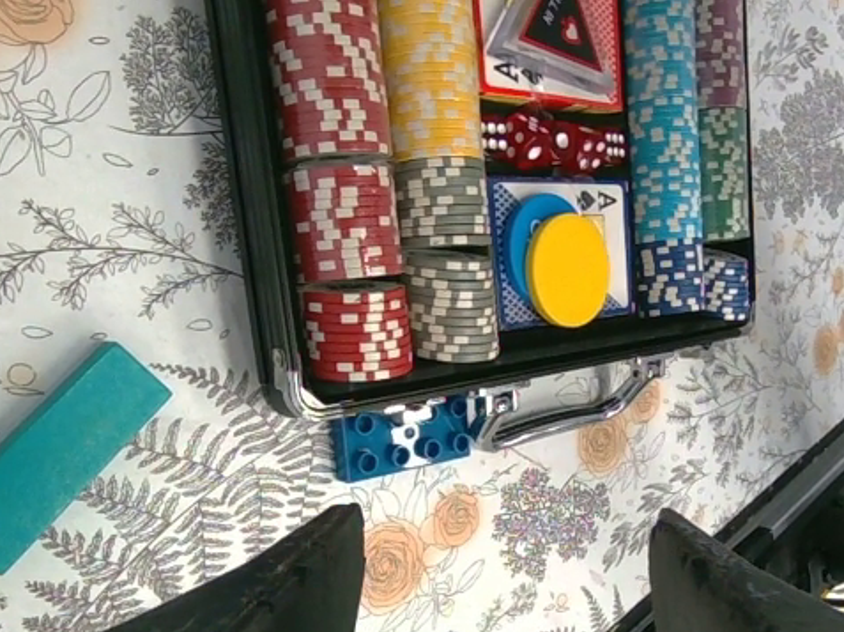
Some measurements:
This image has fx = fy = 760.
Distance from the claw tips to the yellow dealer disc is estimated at 21.3cm.
